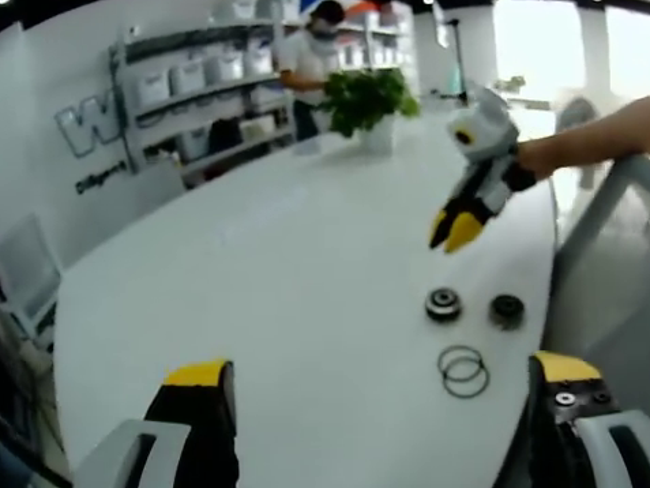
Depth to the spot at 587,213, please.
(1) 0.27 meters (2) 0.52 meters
1
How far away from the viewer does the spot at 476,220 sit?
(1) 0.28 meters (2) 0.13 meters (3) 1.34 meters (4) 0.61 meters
1
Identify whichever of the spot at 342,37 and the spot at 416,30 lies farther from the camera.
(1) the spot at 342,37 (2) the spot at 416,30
2
